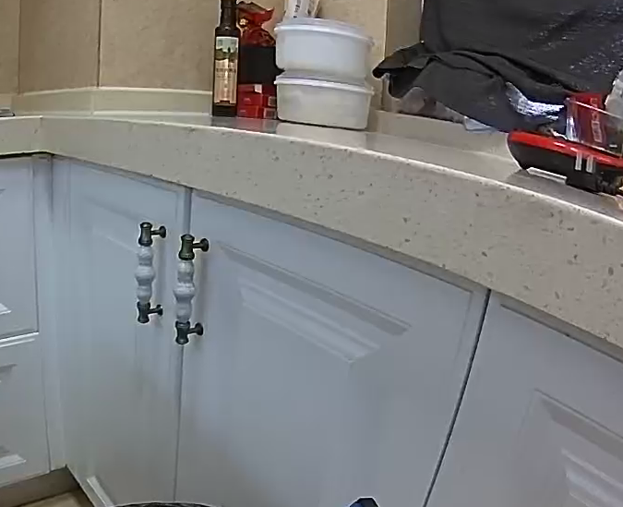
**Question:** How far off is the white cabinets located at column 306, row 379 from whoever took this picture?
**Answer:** 18.7 in

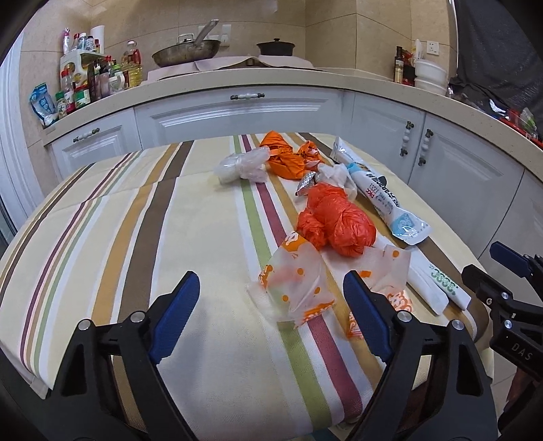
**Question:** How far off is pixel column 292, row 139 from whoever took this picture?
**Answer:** 17.2 in

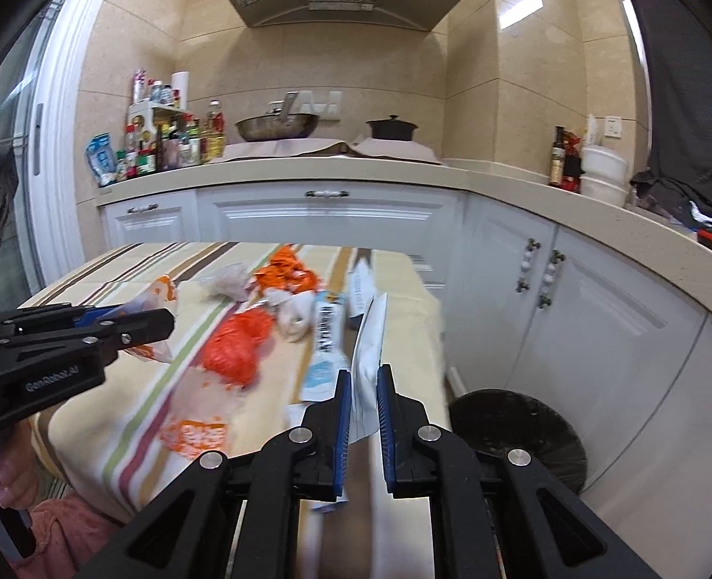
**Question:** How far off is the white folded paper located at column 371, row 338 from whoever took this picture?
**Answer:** 5.8 in

